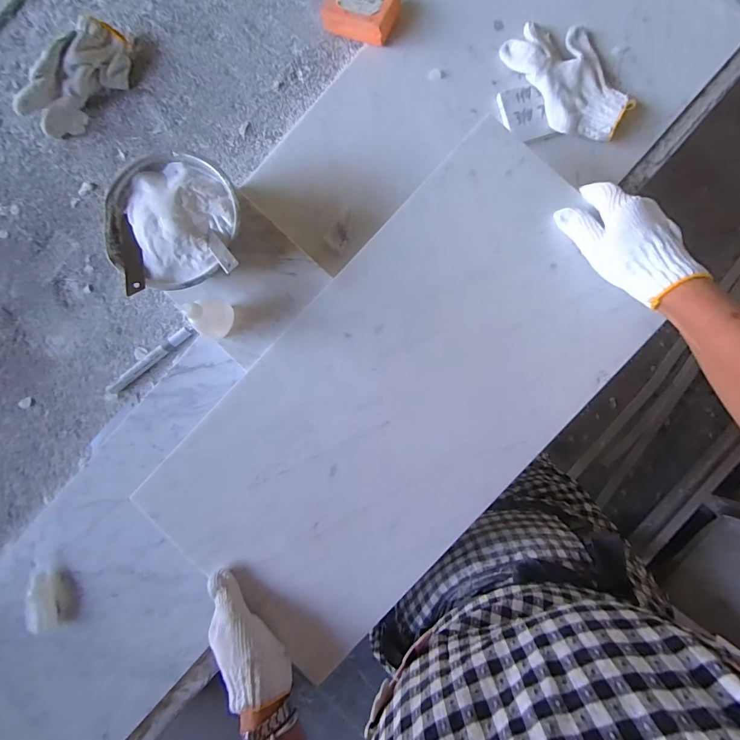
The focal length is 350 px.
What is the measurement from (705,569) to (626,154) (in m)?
1.150

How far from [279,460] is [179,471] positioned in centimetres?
12.0

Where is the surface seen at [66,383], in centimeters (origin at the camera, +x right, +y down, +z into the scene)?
(-44.3, 2.0, 50.4)

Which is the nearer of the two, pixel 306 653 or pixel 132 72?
pixel 306 653

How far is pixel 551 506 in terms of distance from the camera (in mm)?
500

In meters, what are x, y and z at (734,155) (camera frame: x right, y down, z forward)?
(1.286, -0.758, 1.221)

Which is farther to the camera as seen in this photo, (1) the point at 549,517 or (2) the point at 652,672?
(1) the point at 549,517

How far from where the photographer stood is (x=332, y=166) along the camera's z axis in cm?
47.4

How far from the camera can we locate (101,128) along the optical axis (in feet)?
1.647

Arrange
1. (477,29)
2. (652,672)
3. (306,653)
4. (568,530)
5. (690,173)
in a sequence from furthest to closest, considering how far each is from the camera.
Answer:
(690,173), (477,29), (568,530), (306,653), (652,672)

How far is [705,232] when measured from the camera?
131.1 cm

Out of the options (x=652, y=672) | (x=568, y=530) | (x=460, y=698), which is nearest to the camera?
(x=652, y=672)

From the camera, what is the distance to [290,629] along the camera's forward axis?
0.393m

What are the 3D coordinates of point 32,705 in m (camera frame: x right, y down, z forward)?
(-0.478, 0.475, 0.490)

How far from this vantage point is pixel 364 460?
1.292ft

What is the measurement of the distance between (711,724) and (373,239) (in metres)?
0.423

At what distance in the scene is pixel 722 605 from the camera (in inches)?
34.09

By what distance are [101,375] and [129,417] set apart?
0.075 m

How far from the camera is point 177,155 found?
36.8 cm

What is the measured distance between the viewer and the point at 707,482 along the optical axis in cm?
111.5

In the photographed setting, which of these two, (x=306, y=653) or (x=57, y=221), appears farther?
(x=57, y=221)

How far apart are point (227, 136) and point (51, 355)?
1.340 ft

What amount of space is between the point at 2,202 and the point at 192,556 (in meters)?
0.567
